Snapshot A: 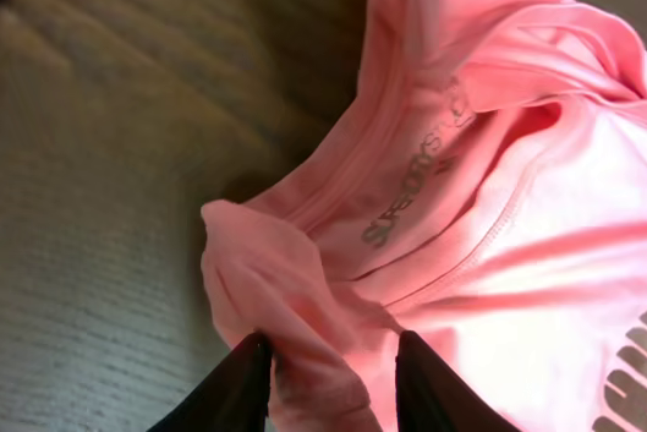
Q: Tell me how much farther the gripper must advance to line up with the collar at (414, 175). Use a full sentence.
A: Counting only the direction the gripper points, the collar at (414, 175) is ahead of the jaw tips by 0.075 m.
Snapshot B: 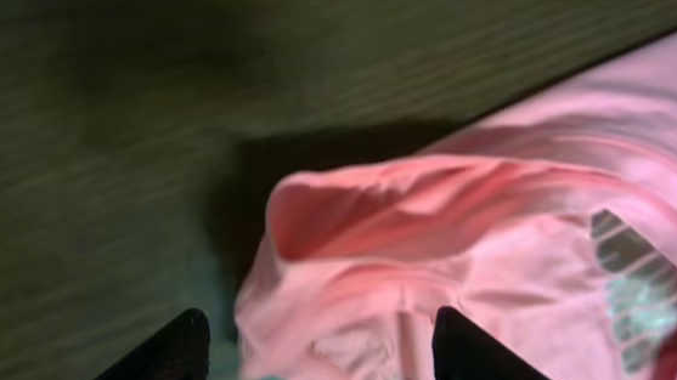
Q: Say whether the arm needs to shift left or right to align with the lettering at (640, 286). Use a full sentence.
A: Relative to the gripper, the lettering at (640, 286) is on the right.
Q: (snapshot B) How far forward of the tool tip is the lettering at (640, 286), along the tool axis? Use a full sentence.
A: The along-axis distance from the fingertips to the lettering at (640, 286) works out to 0.116 m.
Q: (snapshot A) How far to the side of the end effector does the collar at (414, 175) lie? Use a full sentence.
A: Seen from the wrist camera, the collar at (414, 175) is offset from the fingertips by 0.035 m right.
